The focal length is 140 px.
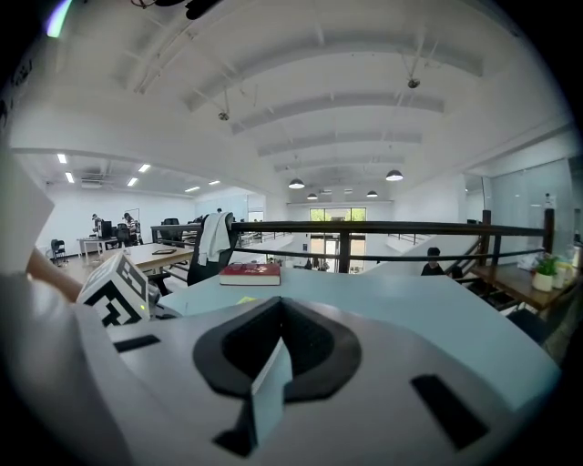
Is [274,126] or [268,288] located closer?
[268,288]

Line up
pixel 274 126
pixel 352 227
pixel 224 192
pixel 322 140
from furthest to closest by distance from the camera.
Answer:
pixel 224 192 > pixel 322 140 > pixel 274 126 > pixel 352 227

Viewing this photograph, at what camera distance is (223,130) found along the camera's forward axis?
3070 millimetres

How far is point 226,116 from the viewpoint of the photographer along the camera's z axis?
1.81m

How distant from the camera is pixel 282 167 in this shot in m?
5.68

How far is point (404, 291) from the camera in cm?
41.8

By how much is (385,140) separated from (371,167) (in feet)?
5.35

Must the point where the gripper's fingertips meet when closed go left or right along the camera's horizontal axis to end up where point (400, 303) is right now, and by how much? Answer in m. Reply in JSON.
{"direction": "right", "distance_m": 0.388}

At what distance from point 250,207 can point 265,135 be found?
2.83 metres

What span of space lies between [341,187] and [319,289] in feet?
21.29

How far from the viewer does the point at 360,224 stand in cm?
78.2

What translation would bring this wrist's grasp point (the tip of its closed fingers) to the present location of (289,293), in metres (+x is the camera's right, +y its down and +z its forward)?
(0.016, 0.183, 0.401)

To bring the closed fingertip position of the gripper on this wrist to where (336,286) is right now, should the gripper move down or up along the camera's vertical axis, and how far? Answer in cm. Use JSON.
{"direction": "down", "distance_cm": 17.6}

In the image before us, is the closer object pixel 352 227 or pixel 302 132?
pixel 352 227

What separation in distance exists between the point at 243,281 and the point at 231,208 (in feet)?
17.66

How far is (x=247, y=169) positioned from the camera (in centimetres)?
440.0

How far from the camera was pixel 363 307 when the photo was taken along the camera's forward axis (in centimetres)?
37.8

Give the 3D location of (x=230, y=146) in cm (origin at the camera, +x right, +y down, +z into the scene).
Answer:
(-170.6, -258.2, 358.1)

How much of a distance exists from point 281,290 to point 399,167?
21.893 feet

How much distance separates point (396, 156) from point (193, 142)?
6612 mm

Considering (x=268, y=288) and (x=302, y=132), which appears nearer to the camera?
(x=268, y=288)

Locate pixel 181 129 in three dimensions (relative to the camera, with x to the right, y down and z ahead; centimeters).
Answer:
(-232.2, -228.2, 216.6)

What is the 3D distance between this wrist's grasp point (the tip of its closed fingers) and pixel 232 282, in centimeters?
54.9

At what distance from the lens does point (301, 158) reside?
5108 millimetres

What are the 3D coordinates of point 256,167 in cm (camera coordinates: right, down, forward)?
(-113.5, -242.3, 480.2)

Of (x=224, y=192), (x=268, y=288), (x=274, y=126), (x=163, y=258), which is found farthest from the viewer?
(x=224, y=192)

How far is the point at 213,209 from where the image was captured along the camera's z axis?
542.2 centimetres
